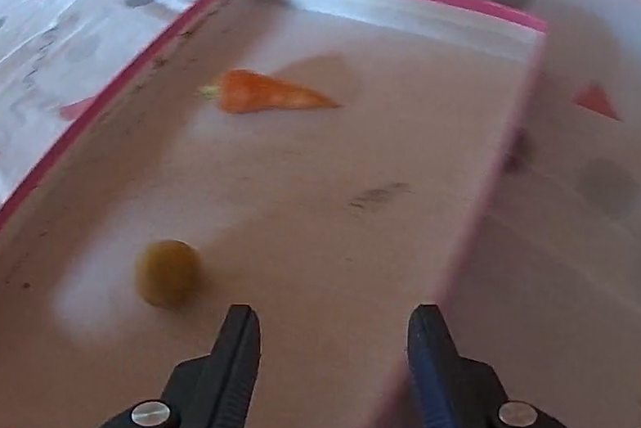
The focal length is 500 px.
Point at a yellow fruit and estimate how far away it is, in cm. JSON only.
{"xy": [168, 272], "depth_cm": 18.6}
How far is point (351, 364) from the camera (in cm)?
17.3
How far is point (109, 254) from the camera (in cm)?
21.4
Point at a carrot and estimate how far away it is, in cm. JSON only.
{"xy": [241, 91], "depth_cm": 23.9}
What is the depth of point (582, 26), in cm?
26.0
